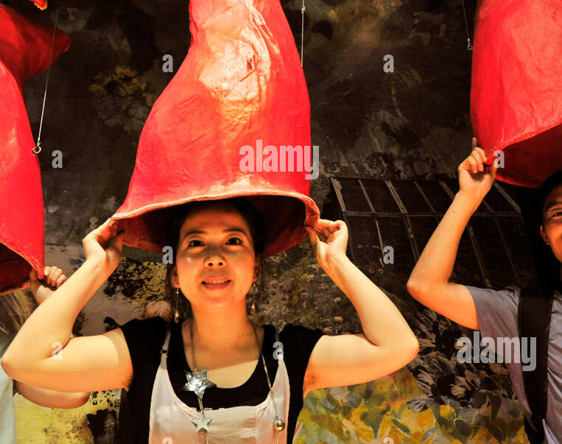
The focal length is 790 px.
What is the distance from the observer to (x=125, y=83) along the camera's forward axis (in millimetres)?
2604

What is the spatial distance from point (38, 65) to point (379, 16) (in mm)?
1111

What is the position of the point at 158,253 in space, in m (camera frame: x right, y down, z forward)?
(-0.38, 0.10, 2.44)

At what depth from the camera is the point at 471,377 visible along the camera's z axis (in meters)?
2.38

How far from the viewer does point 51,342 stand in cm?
175

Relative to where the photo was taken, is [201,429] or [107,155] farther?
[107,155]

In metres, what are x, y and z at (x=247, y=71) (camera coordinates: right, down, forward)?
(-0.08, -0.36, 1.85)

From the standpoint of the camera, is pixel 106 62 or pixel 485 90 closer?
pixel 485 90

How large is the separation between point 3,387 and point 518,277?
1.53 metres

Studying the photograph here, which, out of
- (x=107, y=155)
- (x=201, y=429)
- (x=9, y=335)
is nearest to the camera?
(x=201, y=429)

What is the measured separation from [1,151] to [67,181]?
46 centimetres

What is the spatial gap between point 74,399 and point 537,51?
1.46 metres

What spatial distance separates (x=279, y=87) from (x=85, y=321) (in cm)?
99

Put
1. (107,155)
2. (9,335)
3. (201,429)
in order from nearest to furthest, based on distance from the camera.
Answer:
(201,429)
(9,335)
(107,155)

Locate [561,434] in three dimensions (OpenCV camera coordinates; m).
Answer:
(0.67, 0.51, 1.91)

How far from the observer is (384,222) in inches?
98.1

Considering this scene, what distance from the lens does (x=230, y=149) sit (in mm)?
1781

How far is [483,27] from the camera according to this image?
217 centimetres

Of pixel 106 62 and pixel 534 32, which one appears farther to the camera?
pixel 106 62

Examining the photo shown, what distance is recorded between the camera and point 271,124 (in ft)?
6.02

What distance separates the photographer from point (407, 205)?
2.52 m

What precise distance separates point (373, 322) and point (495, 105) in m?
0.66

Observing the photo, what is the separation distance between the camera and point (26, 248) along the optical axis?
203 centimetres
